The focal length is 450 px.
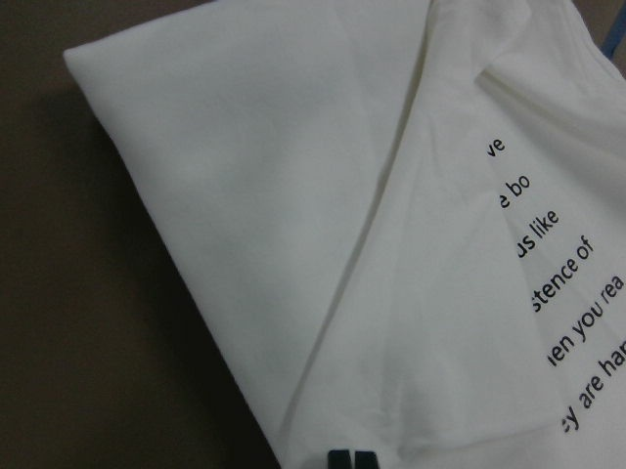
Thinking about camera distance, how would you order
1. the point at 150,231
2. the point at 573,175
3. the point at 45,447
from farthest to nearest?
the point at 573,175
the point at 150,231
the point at 45,447

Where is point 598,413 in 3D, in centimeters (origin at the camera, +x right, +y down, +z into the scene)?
(12.8, 8.2, 20.3)

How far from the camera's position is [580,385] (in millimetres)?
205

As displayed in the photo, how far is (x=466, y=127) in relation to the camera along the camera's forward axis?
22.0 centimetres

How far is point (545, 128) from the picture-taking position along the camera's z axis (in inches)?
9.57

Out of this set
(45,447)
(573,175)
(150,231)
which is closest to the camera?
(45,447)

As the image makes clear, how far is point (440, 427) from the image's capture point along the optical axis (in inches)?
6.65

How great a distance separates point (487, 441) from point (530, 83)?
0.601 feet

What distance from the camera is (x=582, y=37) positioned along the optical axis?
272mm

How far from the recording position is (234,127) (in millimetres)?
177

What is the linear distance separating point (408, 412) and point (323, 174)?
97 millimetres

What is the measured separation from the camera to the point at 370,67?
0.199 m

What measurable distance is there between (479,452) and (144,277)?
0.149 meters

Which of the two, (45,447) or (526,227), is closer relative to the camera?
(45,447)

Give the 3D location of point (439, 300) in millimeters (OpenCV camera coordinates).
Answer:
(52, 28, 189)

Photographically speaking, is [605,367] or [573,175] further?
[573,175]

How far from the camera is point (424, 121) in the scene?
0.675 ft

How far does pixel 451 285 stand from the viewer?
0.635 feet

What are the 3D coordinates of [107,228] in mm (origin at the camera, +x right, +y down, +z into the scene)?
(-85, -2, 186)

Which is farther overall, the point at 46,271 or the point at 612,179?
the point at 612,179

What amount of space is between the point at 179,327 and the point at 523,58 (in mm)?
228

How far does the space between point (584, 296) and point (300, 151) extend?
15.6cm

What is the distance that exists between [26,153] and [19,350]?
0.262 feet
